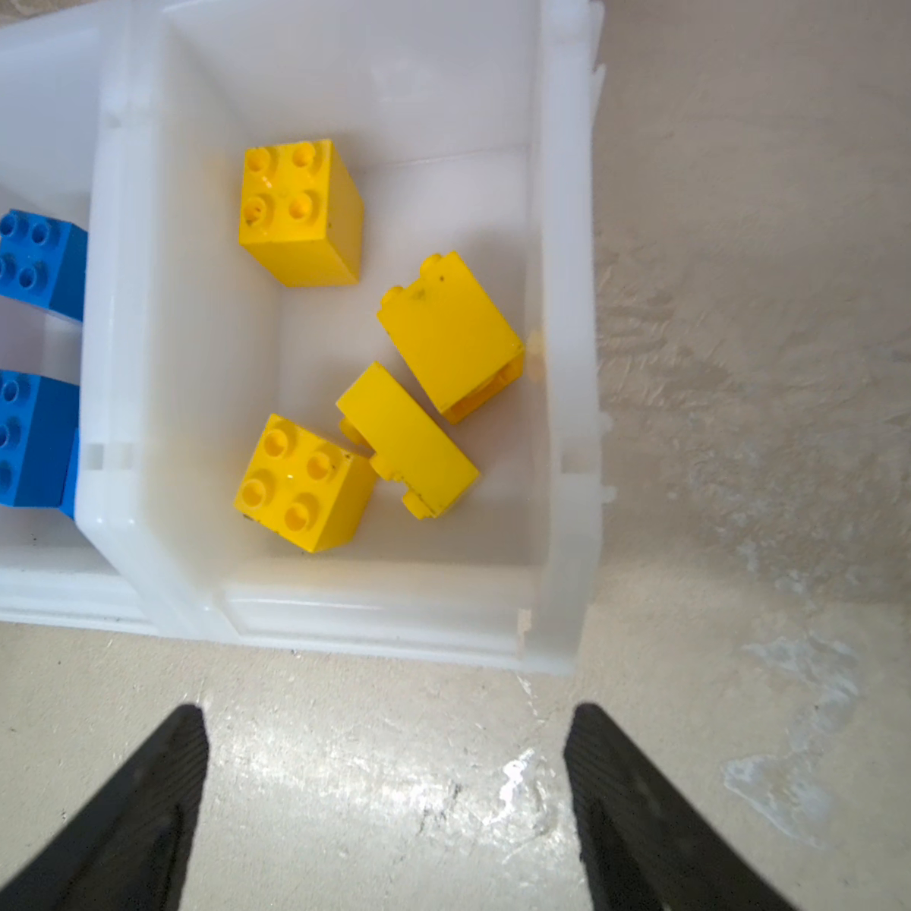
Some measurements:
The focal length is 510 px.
[request] To slide the blue lego at (38, 267) away from the yellow lego at (301, 210), which way do I push it, left or right, from the camera's view?
A) left
B) right
[reply] A
[request] To set a block down between the yellow brick at (307, 485) and the blue lego at (38, 267) in the image, which side of the blue lego at (38, 267) should it go on, left or right?
A) left
B) right
[reply] B
[request] Is the strip of image to the left of the yellow brick at (307, 485) narrower than the strip to its right?
A) no
B) yes
[reply] B
[request] Which way should the camera turn, right or left, for the yellow lego at (301, 210) to still be visible after whatever is at the centre of the current view has left the frame?
A) right
B) left
[reply] B
